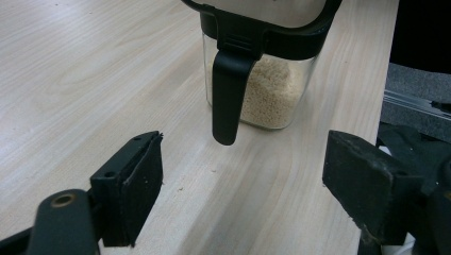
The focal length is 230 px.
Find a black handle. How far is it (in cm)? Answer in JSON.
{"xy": [232, 65], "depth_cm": 11.2}
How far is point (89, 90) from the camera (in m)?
0.202
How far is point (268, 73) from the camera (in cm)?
13.8
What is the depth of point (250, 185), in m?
0.151
